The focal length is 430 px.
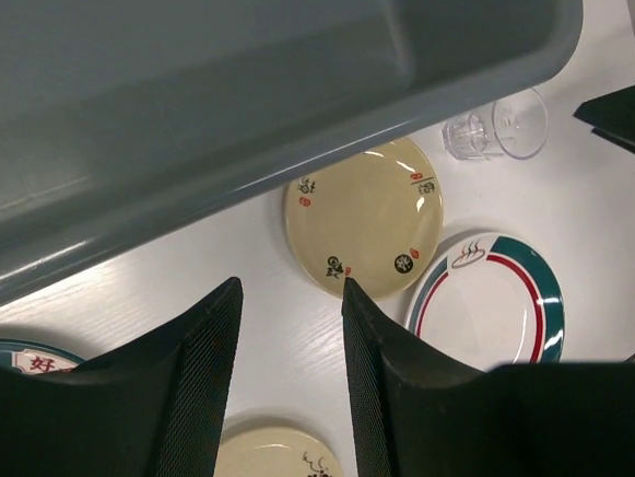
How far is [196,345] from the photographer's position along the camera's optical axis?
8.8 centimetres

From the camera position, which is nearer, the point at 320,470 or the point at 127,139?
the point at 127,139

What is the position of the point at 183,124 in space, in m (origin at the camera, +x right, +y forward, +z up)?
(-0.100, 0.315, 0.085)

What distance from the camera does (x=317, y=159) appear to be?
0.210 m

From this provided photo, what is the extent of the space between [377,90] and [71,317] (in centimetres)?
30.2

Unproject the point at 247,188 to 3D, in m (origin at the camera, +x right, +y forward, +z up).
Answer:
(-0.032, 0.197, 0.023)

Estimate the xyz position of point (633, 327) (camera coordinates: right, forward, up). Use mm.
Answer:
(391, 536, -110)

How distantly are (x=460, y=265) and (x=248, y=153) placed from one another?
0.279 m

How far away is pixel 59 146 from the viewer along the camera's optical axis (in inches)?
11.18

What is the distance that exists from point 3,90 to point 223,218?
0.166 m

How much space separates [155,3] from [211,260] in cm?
19.2

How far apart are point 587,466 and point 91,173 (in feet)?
1.053

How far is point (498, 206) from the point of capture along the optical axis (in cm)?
44.3

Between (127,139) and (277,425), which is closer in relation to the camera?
(127,139)

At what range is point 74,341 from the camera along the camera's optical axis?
297 millimetres

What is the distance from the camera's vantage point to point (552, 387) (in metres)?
0.034

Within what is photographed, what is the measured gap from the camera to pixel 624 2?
19.98 inches

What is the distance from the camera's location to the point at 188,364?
0.081 meters

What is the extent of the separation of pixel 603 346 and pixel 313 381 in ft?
1.228

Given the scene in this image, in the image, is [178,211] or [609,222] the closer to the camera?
[178,211]

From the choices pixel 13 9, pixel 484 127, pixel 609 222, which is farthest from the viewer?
pixel 609 222

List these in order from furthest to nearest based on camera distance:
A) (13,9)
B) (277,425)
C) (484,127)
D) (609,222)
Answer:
(609,222)
(484,127)
(277,425)
(13,9)

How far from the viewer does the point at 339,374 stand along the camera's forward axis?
38.0 cm
